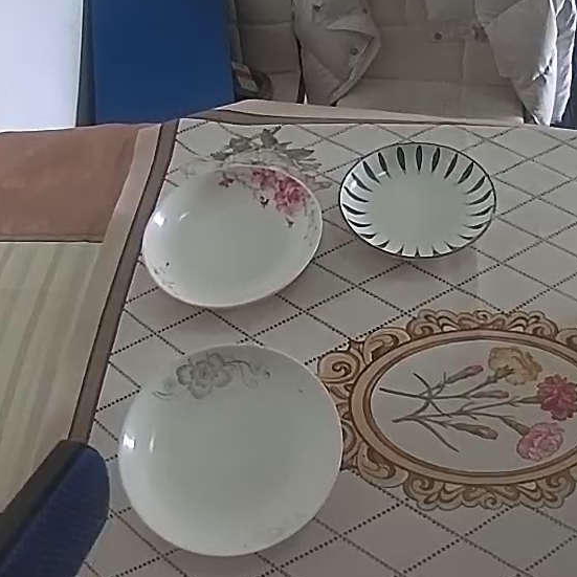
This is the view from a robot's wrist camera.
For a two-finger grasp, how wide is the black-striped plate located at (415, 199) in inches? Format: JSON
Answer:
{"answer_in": 7.3}
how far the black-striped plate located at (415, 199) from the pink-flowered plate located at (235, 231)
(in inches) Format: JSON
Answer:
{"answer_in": 8.7}
